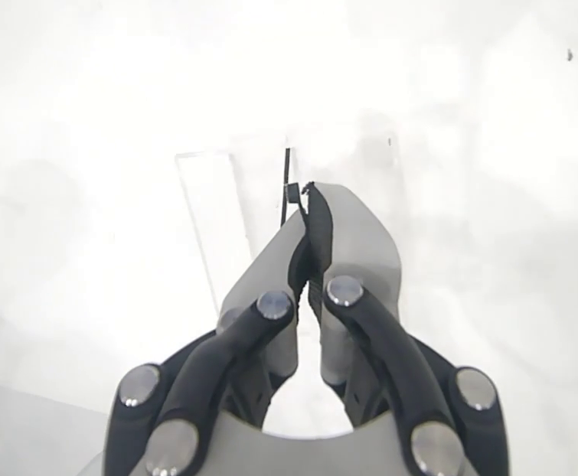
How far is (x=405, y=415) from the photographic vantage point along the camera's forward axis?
6.5 cm

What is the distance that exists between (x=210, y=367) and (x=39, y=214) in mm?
244

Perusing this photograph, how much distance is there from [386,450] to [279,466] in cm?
2.1

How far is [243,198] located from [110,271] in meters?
0.12

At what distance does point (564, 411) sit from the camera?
0.19 m

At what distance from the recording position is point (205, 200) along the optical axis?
8.00 inches

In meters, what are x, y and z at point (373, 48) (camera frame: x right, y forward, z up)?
(0.039, 0.143, 0.084)

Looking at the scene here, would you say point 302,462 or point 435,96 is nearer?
point 302,462

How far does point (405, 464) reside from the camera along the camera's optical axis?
0.07 metres

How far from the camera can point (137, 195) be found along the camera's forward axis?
0.712ft

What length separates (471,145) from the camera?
0.481 feet

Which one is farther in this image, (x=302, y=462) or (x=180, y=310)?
(x=180, y=310)

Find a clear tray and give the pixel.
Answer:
(196, 210)

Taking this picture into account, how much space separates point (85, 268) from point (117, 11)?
17.0cm

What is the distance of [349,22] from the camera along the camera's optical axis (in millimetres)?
141

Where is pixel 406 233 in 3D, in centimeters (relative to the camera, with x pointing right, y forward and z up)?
(6.3, 17.3, 0.4)

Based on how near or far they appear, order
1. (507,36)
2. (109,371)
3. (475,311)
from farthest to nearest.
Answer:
1. (109,371)
2. (475,311)
3. (507,36)

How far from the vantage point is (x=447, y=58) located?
13.6 centimetres
